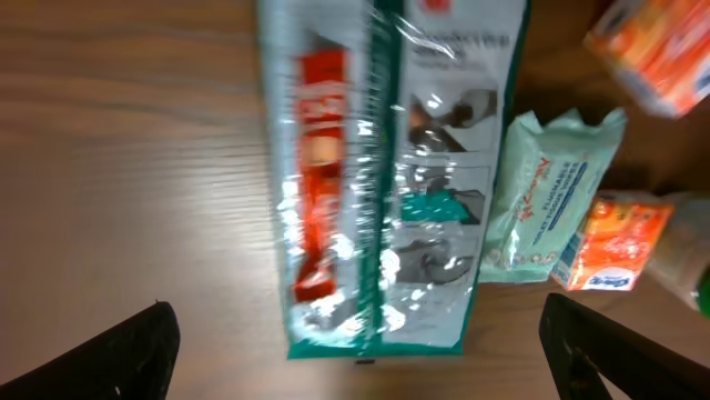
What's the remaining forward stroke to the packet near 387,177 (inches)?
5.1 inches
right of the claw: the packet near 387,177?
Yep
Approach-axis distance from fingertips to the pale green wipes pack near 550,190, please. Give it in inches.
5.0 inches
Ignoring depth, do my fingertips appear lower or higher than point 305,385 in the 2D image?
Higher
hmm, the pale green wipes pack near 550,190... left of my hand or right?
Right
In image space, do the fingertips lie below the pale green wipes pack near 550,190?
Yep
